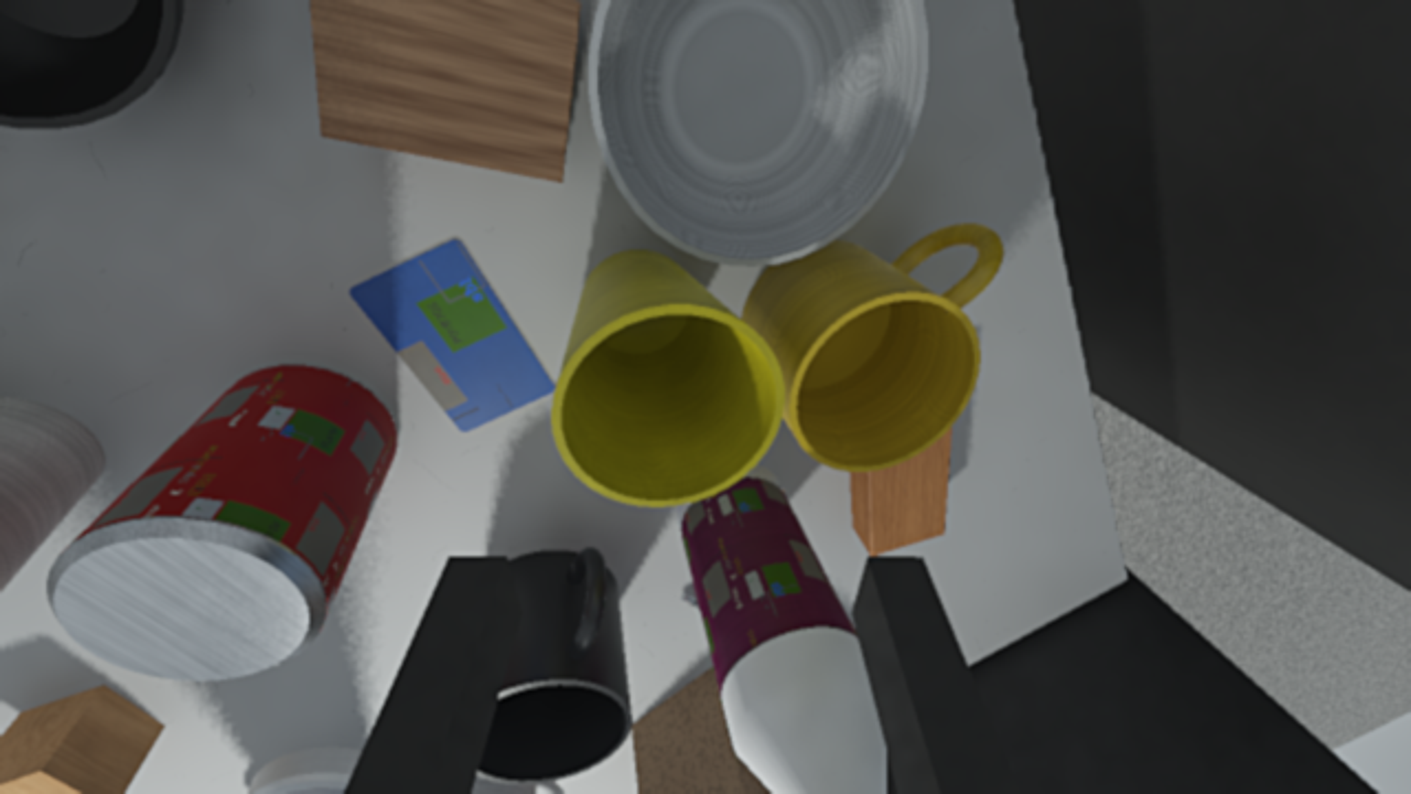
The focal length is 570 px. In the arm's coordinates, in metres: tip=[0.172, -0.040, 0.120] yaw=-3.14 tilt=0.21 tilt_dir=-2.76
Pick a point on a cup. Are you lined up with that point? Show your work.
Cup: at (662, 387)
Going straight down, the gripper lands at: (622, 309)
Error right in the picture ≈ 0.015 m
Error up in the picture ≈ -0.028 m
Picture right, in the arm's axes = (cos(yaw), sin(yaw)) = (cos(-3.14), sin(-3.14)) = (-1.000, -0.002)
Picture up, in the arm's axes = (-sin(yaw), cos(yaw)) = (0.002, -1.000)
Move = error right · picture right + error up · picture up = 0.015 · (-1.000, -0.002) + (-0.028) · (0.002, -1.000) = (-0.015, 0.028) m
Target = tip + move = (0.172, -0.040) + (-0.015, 0.028) = (0.157, -0.012) m
Distance to move = √((-0.015)² + 0.028²) = 0.032 m
Lined up (within 0.02 m)? 0.032 ≥ 0.02, so no
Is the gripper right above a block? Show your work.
Block: at (450, 78)
Going straight down, the gripper lands at: (622, 309)
Error right in the picture ≈ -0.054 m
Error up in the picture ≈ 0.096 m
Picture right, in the arm's axes = (cos(yaw), sin(yaw)) = (cos(-3.14), sin(-3.14)) = (-1.000, -0.002)
Picture up, in the arm's axes = (-sin(yaw), cos(yaw)) = (0.002, -1.000)
Move = error right · picture right + error up · picture up = -0.054 · (-1.000, -0.002) + 0.096 · (0.002, -1.000) = (0.054, -0.096) m
Target = tip + move = (0.172, -0.040) + (0.054, -0.096) = (0.226, -0.136) m
Distance to move = √(0.054² + (-0.096)²) = 0.110 m
Lined up (within 0.02 m)? 0.110 ≥ 0.02, so no
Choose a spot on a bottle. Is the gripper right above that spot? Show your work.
Bottle: at (781, 645)
Going straight down, the gripper lands at: (622, 309)
Error right in the picture ≈ 0.050 m
Error up in the picture ≈ -0.104 m
Picture right, in the arm's axes = (cos(yaw), sin(yaw)) = (cos(-3.14), sin(-3.14)) = (-1.000, -0.002)
Picture up, in the arm's axes = (-sin(yaw), cos(yaw)) = (0.002, -1.000)
Move = error right · picture right + error up · picture up = 0.050 · (-1.000, -0.002) + (-0.104) · (0.002, -1.000) = (-0.050, 0.104) m
Target = tip + move = (0.172, -0.040) + (-0.050, 0.104) = (0.122, 0.064) m
Distance to move = √((-0.050)² + 0.104²) = 0.115 m
Lined up (within 0.02 m)? 0.115 ≥ 0.02, so no
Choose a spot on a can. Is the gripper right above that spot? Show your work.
Can: at (232, 532)
Going straight down, the gripper lands at: (622, 309)
Error right in the picture ≈ -0.129 m
Error up in the picture ≈ -0.025 m
Picture right, in the arm's axes = (cos(yaw), sin(yaw)) = (cos(-3.14), sin(-3.14)) = (-1.000, -0.002)
Picture up, in the arm's axes = (-sin(yaw), cos(yaw)) = (0.002, -1.000)
Move = error right · picture right + error up · picture up = -0.129 · (-1.000, -0.002) + (-0.025) · (0.002, -1.000) = (0.129, 0.025) m
Target = tip + move = (0.172, -0.040) + (0.129, 0.025) = (0.301, -0.015) m
Distance to move = √(0.129² + 0.025²) = 0.131 m
Lined up (within 0.02 m)? 0.131 ≥ 0.02, so no
